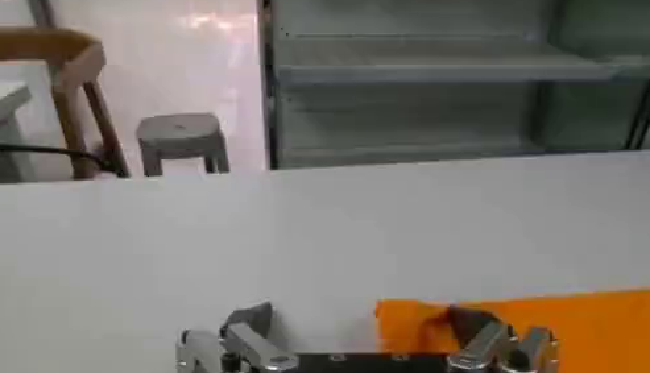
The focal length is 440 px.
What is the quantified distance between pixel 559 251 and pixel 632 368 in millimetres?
96

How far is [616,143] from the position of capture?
1183 mm

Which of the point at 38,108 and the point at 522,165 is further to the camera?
the point at 38,108

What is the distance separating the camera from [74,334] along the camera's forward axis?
21.4 centimetres

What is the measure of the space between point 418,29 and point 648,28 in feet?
1.979

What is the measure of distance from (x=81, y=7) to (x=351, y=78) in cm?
99.2

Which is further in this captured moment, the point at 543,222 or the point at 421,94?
the point at 421,94

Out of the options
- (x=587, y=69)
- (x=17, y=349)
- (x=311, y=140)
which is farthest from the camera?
(x=311, y=140)

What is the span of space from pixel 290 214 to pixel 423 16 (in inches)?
48.31

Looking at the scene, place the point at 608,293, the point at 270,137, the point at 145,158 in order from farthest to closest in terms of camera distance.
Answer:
1. the point at 145,158
2. the point at 270,137
3. the point at 608,293

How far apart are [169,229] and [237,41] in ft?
4.411

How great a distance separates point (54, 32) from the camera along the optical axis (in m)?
1.310

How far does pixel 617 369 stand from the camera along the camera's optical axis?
0.628 feet

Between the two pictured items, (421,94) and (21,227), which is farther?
(421,94)

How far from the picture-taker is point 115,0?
144.8cm

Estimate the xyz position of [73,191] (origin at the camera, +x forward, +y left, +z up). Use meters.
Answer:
(0.348, 0.199, -0.004)

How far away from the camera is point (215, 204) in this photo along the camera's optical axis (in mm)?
330

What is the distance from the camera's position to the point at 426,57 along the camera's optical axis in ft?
3.809

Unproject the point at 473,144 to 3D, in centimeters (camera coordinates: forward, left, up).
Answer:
(154.5, -53.2, 14.9)

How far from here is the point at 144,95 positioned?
62.39 inches

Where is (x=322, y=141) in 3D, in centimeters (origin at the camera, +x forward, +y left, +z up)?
(147.6, 0.8, 14.9)

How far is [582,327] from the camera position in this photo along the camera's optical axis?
21.5 cm

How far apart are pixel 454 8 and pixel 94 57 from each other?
3.440ft
